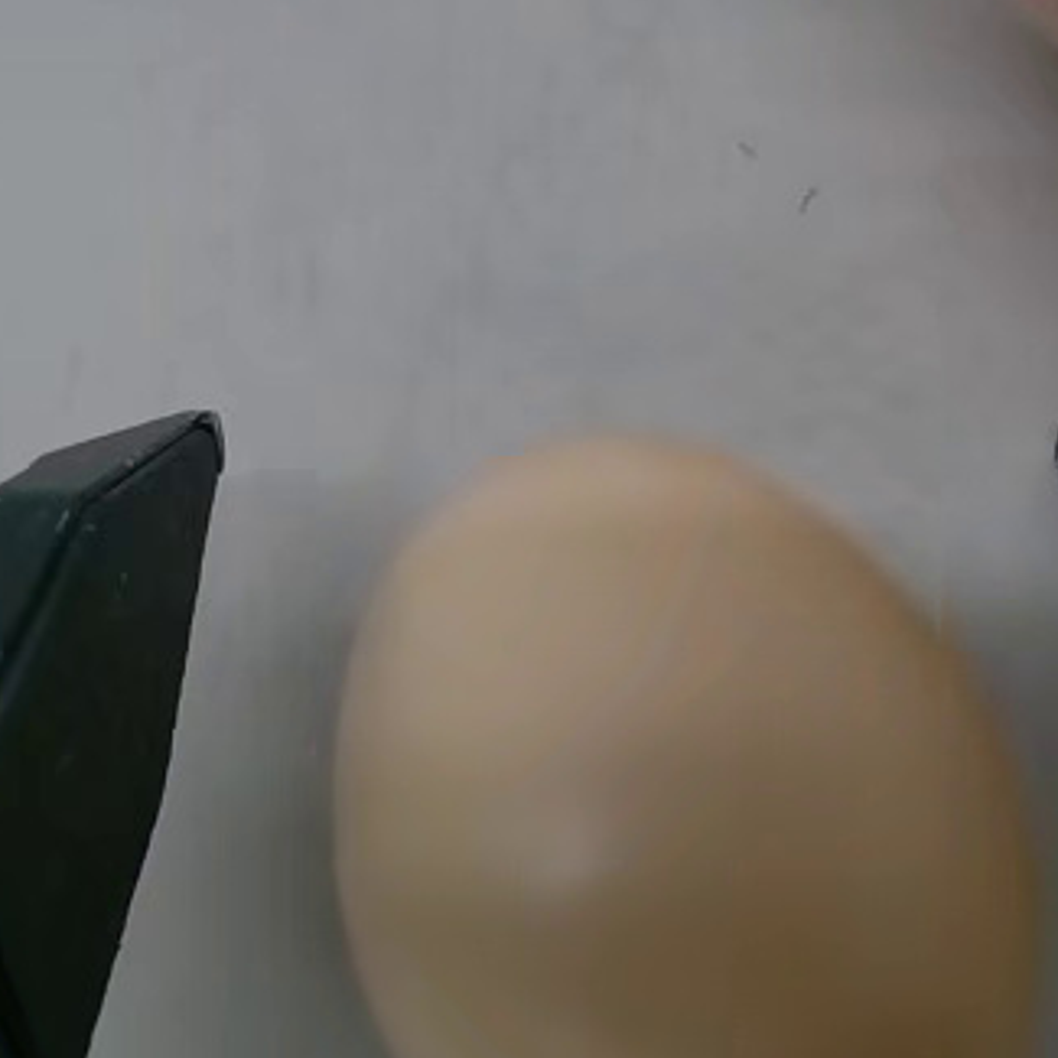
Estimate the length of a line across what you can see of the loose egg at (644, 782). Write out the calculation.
Physical span ≈ 4.2 cm
Edge pixels: (336, 787), (1016, 777)
Apparent span = √((1016 − 336)² + (787 − 777)²) = 680 px
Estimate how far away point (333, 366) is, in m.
0.12
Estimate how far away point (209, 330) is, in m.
0.13
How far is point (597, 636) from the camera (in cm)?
7.4
